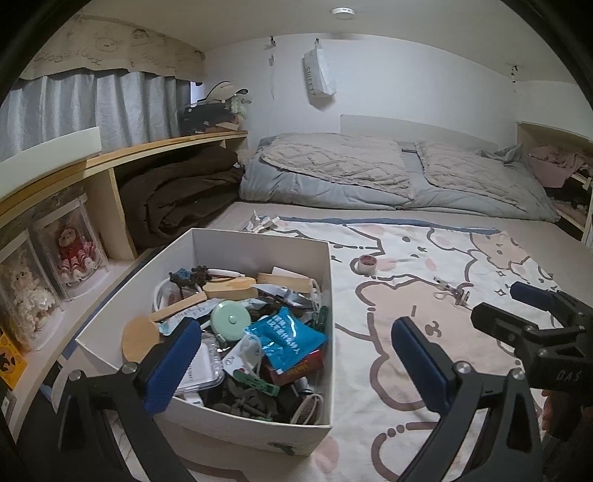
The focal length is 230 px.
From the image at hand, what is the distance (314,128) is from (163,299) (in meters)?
1.227

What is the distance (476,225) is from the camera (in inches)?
28.83

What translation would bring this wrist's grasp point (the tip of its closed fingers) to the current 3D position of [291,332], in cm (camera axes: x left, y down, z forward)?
(0.3, 4.4, 9.3)

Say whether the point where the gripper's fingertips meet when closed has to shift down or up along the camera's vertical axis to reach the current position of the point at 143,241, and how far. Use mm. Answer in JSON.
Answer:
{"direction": "up", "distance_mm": 67}

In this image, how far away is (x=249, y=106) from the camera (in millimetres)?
1151

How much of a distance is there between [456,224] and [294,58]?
122.3cm

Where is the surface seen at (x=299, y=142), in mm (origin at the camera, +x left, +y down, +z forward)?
(-25, -520, 973)

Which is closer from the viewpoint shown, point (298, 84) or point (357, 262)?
point (357, 262)

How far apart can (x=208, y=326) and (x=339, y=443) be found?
0.205 m

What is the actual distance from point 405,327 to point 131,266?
1.963 feet

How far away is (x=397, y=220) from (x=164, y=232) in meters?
0.682

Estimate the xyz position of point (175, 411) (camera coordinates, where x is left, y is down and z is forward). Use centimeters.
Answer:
(10.9, 14.3, 15.1)

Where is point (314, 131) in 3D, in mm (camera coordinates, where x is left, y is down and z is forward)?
(-118, -720, 1189)

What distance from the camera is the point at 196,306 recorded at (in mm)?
288

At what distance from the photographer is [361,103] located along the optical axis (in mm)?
1061

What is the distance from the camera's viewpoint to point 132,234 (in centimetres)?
46.3

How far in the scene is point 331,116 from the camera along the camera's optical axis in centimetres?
113.2

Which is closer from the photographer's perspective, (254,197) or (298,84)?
(254,197)

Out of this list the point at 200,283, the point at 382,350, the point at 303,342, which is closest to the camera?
the point at 303,342

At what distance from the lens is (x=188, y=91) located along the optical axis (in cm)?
101.3

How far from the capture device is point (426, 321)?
33.9 centimetres

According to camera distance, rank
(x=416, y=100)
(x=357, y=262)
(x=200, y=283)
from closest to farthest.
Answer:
(x=200, y=283), (x=357, y=262), (x=416, y=100)

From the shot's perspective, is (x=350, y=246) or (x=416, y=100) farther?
(x=416, y=100)

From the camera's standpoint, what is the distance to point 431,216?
0.826m

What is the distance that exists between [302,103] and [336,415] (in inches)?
54.68

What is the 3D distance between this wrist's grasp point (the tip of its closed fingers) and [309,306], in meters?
0.180

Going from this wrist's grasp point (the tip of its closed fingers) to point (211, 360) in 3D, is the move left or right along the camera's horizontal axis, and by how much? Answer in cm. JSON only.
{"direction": "left", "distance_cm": 8.6}
